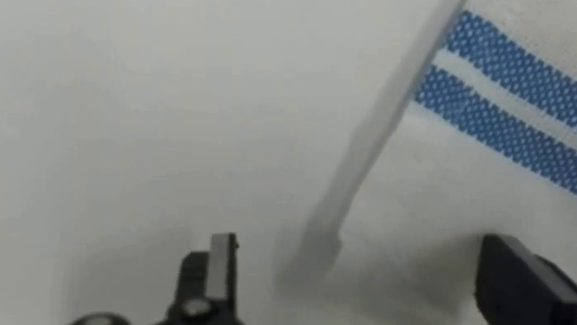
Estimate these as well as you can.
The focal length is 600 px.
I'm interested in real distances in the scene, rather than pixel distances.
Point (212,76) lies at a distance from point (257,104) of about 15 mm.
The range from the camera to point (212,76) is 175 mm.
The range from the camera to point (404,161) is 175 mm.
